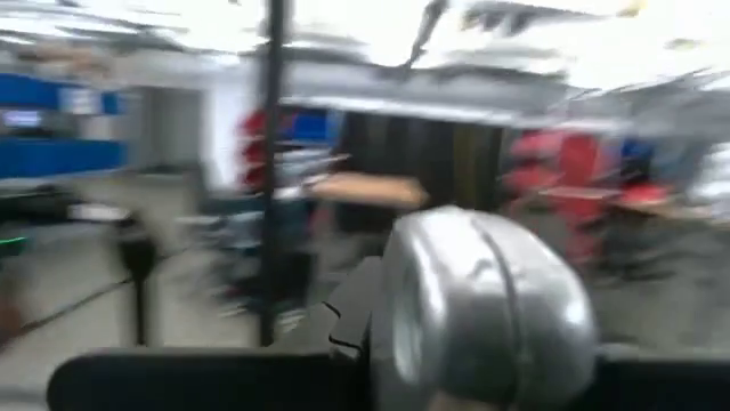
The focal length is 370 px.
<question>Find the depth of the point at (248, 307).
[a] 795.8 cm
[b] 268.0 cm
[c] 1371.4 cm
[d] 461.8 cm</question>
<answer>[b] 268.0 cm</answer>
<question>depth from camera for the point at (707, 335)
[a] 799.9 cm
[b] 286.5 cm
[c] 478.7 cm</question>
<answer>[b] 286.5 cm</answer>
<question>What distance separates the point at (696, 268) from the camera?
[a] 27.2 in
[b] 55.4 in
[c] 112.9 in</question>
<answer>[c] 112.9 in</answer>
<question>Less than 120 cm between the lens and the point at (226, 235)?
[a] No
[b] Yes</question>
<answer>[a] No</answer>
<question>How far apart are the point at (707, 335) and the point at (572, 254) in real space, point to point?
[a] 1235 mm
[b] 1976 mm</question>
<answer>[a] 1235 mm</answer>
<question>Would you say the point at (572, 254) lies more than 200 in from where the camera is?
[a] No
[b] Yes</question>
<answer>[a] No</answer>
